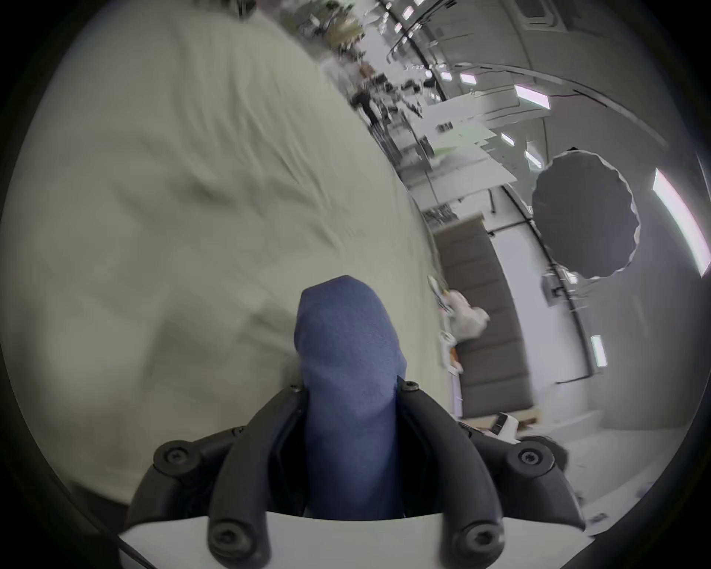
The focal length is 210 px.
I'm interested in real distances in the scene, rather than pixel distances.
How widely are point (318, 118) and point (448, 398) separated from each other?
933 mm

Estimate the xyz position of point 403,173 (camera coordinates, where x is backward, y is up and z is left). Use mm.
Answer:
(-3860, 2299, -966)

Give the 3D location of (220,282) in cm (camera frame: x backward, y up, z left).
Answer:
(-14.8, 0.2, 10.9)

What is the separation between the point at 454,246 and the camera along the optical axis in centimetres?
118.6

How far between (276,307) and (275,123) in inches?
11.27

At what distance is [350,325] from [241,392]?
0.375 ft

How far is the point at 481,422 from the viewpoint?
2.234 feet

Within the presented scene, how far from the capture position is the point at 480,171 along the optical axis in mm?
2559

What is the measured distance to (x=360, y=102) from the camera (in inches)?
106.35

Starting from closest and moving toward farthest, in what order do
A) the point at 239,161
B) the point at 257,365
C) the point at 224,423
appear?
the point at 224,423
the point at 257,365
the point at 239,161

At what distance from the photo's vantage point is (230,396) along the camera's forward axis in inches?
4.99

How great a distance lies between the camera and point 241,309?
0.522 feet

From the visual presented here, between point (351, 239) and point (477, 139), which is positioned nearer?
point (351, 239)

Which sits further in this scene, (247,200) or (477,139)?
(477,139)

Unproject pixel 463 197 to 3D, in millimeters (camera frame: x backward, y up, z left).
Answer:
(-2533, 1229, -1497)

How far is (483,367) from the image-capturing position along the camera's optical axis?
0.800m

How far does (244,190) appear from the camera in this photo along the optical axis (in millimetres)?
185

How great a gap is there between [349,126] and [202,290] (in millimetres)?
718

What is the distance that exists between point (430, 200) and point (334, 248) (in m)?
3.089

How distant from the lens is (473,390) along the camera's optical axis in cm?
78.1

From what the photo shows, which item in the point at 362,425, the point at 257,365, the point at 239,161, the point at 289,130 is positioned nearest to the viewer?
the point at 362,425

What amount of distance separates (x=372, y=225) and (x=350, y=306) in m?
0.392

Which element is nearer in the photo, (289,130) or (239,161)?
(239,161)
